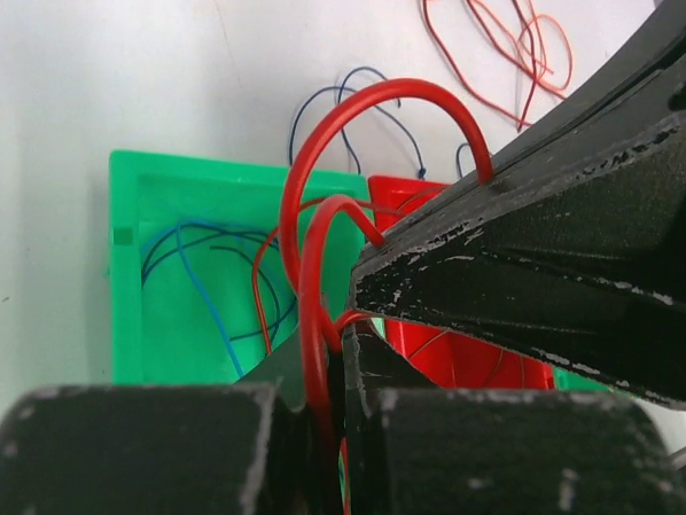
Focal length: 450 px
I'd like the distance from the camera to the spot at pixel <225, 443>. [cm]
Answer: 3.2
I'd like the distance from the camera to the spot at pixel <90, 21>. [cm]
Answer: 24.9
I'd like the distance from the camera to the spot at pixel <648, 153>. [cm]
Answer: 7.8
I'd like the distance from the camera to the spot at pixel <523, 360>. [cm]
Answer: 28.3
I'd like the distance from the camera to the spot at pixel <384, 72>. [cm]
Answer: 35.6
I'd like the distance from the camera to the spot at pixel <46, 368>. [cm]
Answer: 21.0
